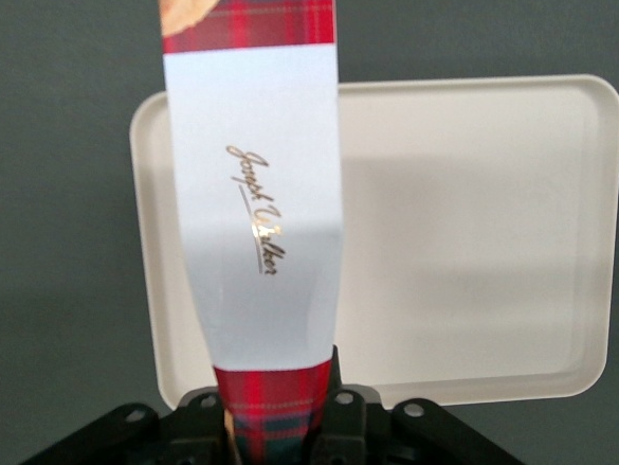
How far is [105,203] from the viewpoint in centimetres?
33.2

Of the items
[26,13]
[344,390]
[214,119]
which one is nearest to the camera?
[214,119]

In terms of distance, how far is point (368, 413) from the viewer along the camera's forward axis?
11.3 cm

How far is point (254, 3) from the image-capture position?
0.091 m

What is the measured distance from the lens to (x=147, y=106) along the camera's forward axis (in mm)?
314

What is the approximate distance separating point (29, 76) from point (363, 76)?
0.844ft

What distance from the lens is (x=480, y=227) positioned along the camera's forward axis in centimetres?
33.6

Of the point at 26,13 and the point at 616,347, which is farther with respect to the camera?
the point at 616,347

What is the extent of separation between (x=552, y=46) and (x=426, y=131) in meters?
0.115

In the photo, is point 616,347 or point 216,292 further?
point 616,347

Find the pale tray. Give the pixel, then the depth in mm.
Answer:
[480, 234], 337 mm

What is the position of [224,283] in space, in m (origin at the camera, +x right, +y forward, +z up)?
(-0.021, 0.102, -0.013)

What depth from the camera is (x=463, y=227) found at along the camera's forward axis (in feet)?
1.104

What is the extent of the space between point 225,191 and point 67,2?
1.014 feet

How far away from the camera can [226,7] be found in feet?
0.298

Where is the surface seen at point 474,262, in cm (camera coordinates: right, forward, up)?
(13.8, 34.1, -2.5)

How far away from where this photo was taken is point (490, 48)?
31.4cm

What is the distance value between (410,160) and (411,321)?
13.6cm
